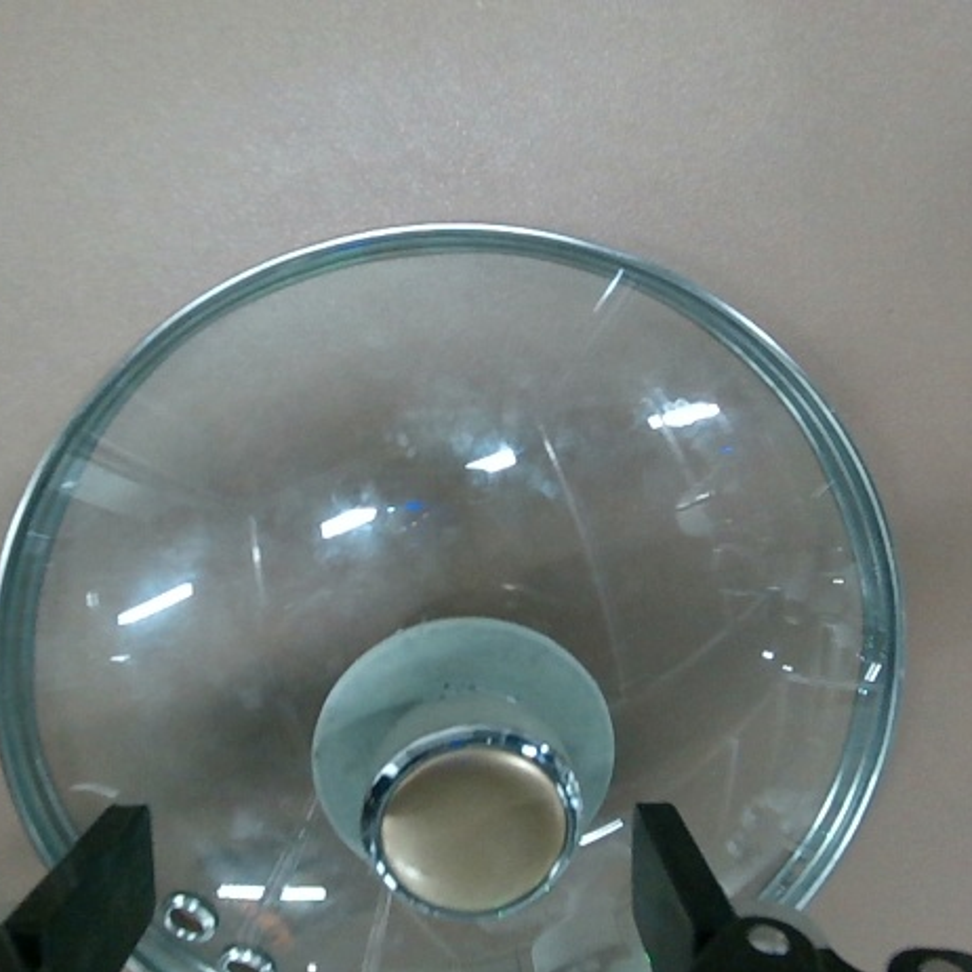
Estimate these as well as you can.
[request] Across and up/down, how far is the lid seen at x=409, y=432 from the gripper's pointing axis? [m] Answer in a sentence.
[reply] To center the lid seen at x=409, y=432 on the tool axis, the gripper moves 0.001 meters right and 0.079 meters up.
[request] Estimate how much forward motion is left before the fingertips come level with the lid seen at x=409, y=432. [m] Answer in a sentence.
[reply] In the pointing direction, the distance still to close between the jaws and the lid seen at x=409, y=432 is 0.049 meters.
